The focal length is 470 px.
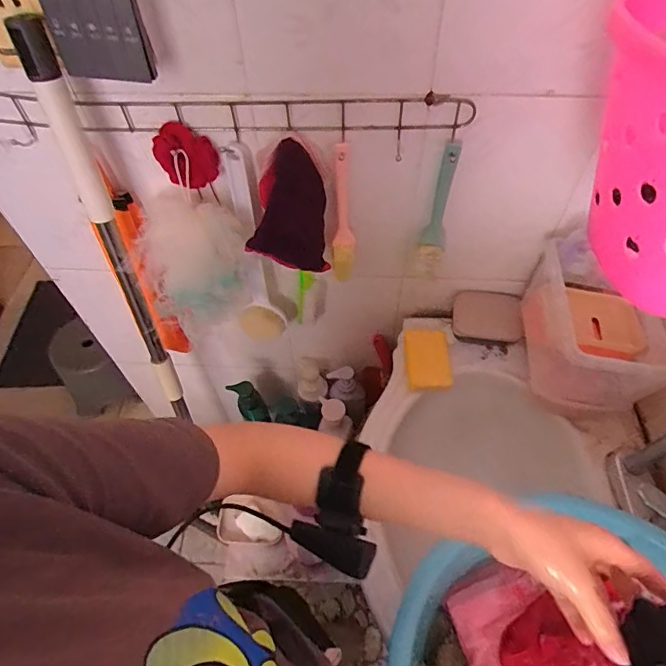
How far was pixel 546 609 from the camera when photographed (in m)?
0.501

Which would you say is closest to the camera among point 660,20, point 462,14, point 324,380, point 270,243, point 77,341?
point 660,20

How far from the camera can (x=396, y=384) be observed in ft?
2.459

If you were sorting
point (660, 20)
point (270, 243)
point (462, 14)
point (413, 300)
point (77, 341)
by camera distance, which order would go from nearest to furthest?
point (660, 20) < point (462, 14) < point (270, 243) < point (413, 300) < point (77, 341)

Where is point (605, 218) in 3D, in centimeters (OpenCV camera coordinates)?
(21.0, -8.8, 36.5)

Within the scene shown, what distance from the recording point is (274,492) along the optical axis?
1.292 ft

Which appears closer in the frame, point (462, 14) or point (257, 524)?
point (462, 14)

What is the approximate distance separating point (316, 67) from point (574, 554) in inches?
19.35

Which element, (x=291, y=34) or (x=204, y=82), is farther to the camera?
(x=204, y=82)

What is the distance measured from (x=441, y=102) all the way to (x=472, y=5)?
9.0cm

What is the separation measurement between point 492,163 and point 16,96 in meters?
0.564

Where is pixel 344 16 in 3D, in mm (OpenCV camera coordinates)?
(10, -288, 432)

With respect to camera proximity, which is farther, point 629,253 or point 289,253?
point 289,253

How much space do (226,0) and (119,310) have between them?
23.12 inches

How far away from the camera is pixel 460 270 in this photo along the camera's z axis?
2.410ft

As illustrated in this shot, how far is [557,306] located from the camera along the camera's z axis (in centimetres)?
60.7

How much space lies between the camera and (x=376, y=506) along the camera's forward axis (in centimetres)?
38.6

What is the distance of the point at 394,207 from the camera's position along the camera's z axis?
0.633 meters

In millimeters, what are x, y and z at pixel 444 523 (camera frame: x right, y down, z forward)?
(86, 147, 366)

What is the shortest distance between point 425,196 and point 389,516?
40.7cm

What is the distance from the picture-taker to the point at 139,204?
2.057 ft

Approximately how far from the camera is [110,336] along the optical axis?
0.944m

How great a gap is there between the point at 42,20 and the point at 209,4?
157mm
